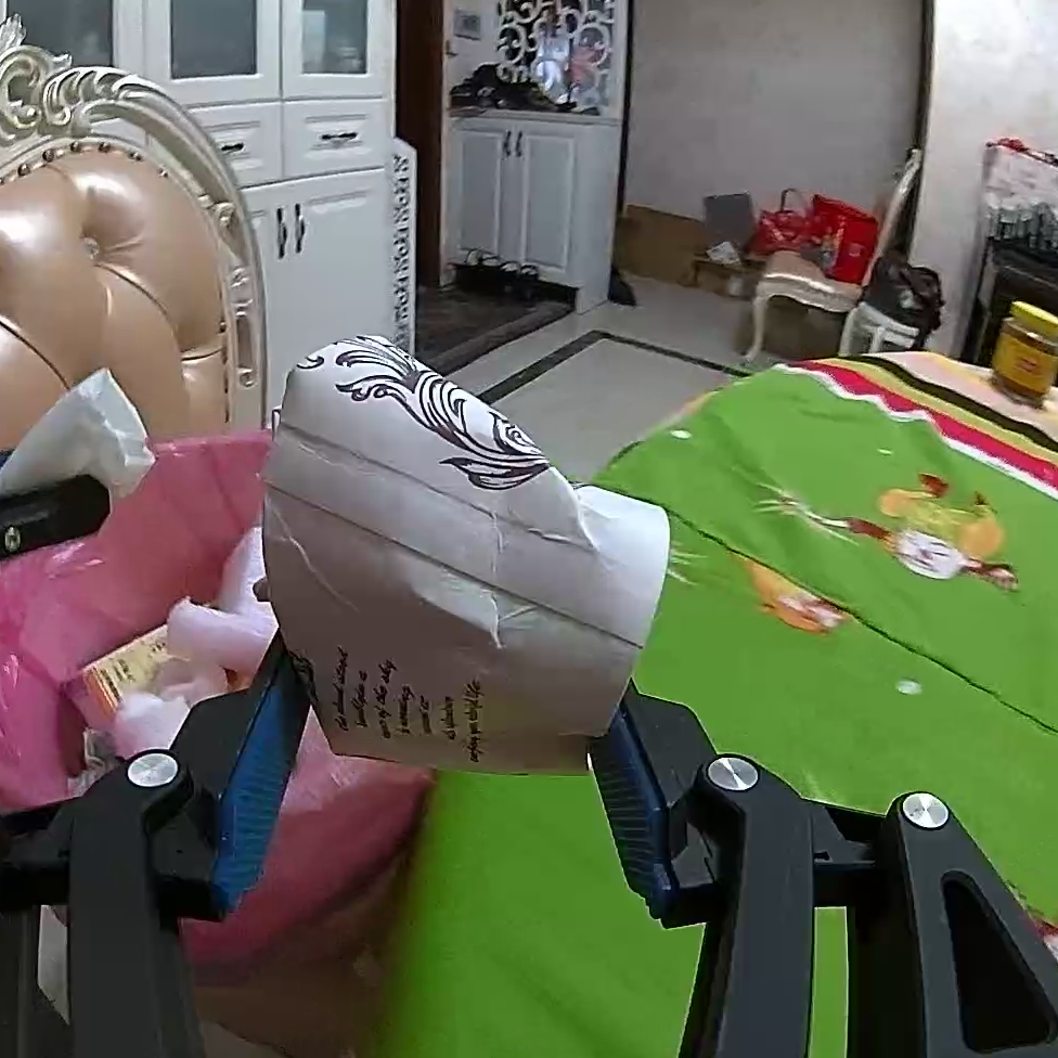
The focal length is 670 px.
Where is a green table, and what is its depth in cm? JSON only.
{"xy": [926, 655], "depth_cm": 26.5}
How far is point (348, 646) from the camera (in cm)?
9.7
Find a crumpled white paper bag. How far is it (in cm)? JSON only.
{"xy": [449, 568], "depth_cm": 9.1}
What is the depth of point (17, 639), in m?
0.28
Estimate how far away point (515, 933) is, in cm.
17.3
